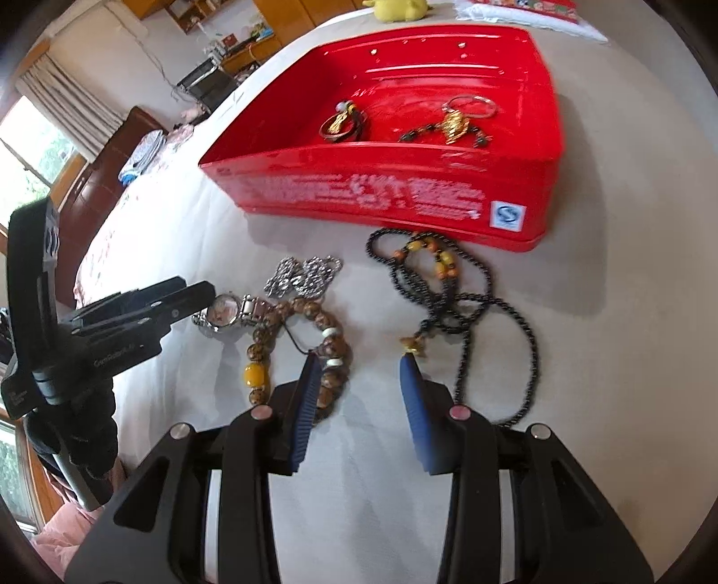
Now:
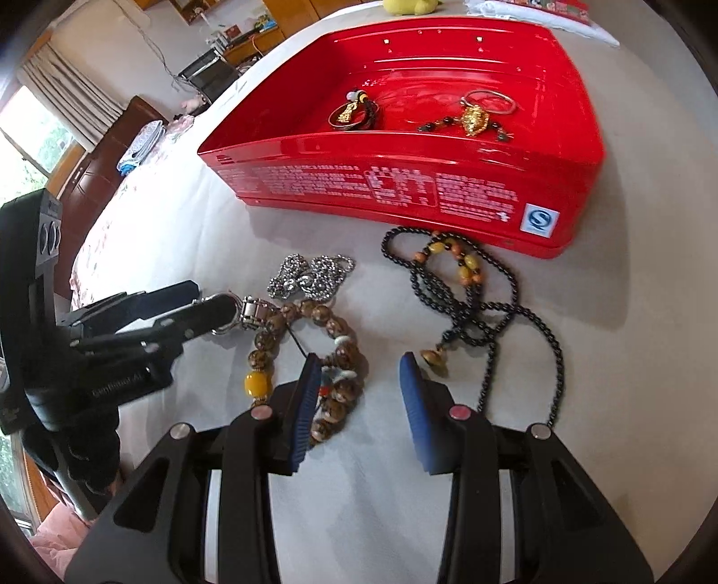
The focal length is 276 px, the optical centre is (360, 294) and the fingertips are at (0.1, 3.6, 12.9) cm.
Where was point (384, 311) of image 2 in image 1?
[368, 305]
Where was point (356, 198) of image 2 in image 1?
[343, 204]
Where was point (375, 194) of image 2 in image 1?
[359, 199]
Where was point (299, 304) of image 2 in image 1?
[292, 301]
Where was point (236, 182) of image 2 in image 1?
[235, 191]
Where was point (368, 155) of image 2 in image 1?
[350, 165]
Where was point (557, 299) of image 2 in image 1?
[530, 290]
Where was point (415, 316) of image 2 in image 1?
[396, 308]
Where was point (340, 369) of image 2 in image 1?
[328, 358]
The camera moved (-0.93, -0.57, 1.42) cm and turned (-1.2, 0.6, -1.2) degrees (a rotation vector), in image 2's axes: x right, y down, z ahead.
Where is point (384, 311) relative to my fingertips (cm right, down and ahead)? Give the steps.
Match in image 1: (368, 305)
Lens distortion: small
Corrected for the turn = (368, 305) rotated by (1.2, -0.6, 1.2) degrees = (365, 299)
Disparity in x = 365 − 384 = -19 px
Pixels from centre = 365 − 360 = 5 px
Depth = (focal length × move right − pixels from centre × move ahead) / disparity = (276 × (-0.93) − 5 × 1.42) / (-19) = (-256.68 − 7.1) / (-19) = -263.78 / (-19) = 13.9 cm
Right of the camera = (x − centre x) × depth / focal length = (384 − 360) × 13.9 / 276 = 1.2 cm
Down from the camera = (y − centre y) × depth / focal length = (311 − 294) × 13.9 / 276 = 0.9 cm
Offset = (right, down, depth) − fingertips = (1.2, 0.9, 13.9) − (0.1, 3.6, 12.9) = (1.1, -2.7, 1.0) cm
Between the fingers? no
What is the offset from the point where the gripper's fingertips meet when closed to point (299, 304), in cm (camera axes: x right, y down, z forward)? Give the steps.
Match in image 1: (292, 301)
Lens distortion: small
Corrected for the turn = (292, 301) rotated by (1.2, -0.6, 1.2) degrees = (289, 294)
Disparity in x = 289 − 299 = -10 px
Pixels from centre = 289 − 360 = -71 px
Depth = (focal length × move right − pixels from centre × move ahead) / disparity = (276 × (-0.93) − (-71) × 1.42) / (-10) = (-256.68 − (-100.82)) / (-10) = -155.86 / (-10) = 15.6 cm
Right of the camera = (x − centre x) × depth / focal length = (299 − 360) × 15.6 / 276 = -3.4 cm
Down from the camera = (y − centre y) × depth / focal length = (304 − 294) × 15.6 / 276 = 0.6 cm
Offset = (right, down, depth) − fingertips = (-3.4, 0.6, 15.6) − (0.1, 3.6, 12.9) = (-3.5, -3.0, 2.7) cm
Between the fingers? no
